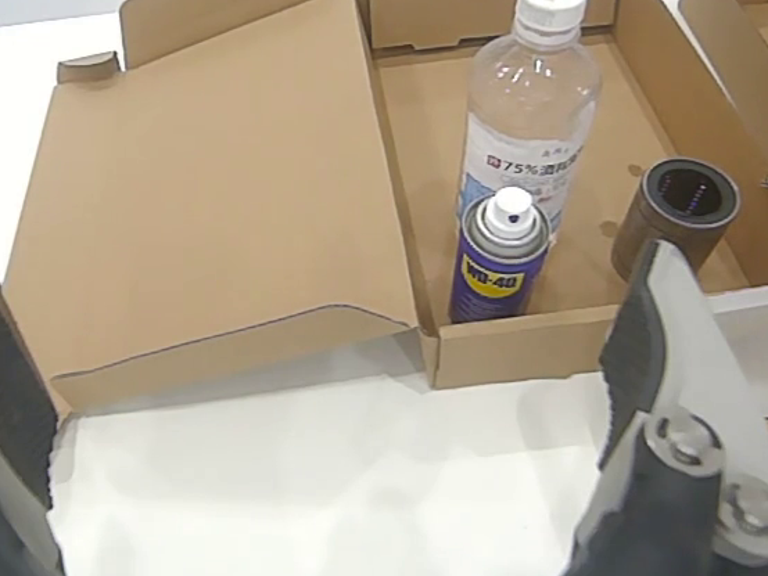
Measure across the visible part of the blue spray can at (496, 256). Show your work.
Physical size ≈ 4.2 cm
Edges: (456, 251), (543, 262)
Size in pixels = √((543 - 456)² + (262 - 251)²) = 88 px
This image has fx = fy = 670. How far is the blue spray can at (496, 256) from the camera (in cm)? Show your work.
Distance = focal length × physical size / size in pixels = 670 × 4.2 / 88 = 32.0 cm
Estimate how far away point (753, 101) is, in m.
0.46
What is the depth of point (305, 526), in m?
0.34
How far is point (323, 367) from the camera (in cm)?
39.3
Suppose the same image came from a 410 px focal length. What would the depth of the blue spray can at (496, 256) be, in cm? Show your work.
Distance = focal length × physical size / size in pixels = 410 × 4.2 / 88 = 19.6 cm
